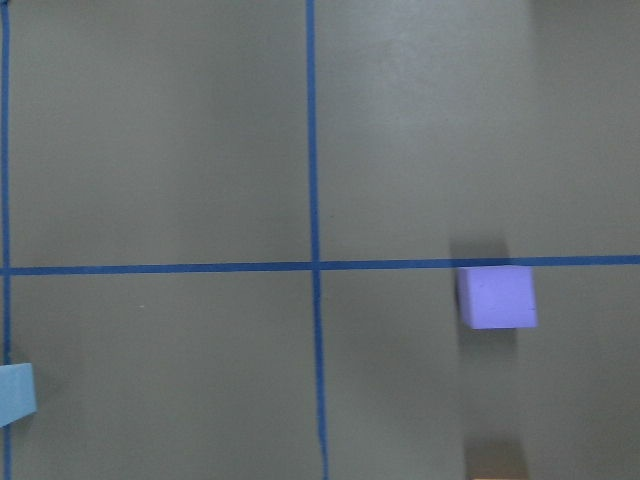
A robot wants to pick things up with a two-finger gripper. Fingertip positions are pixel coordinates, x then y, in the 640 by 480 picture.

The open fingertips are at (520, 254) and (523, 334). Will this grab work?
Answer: Yes

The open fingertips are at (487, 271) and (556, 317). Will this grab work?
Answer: No

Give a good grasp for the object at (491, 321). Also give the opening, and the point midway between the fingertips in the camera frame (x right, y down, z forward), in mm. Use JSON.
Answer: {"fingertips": [[487, 255], [502, 334]], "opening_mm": 84, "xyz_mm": [184, 60, 486]}

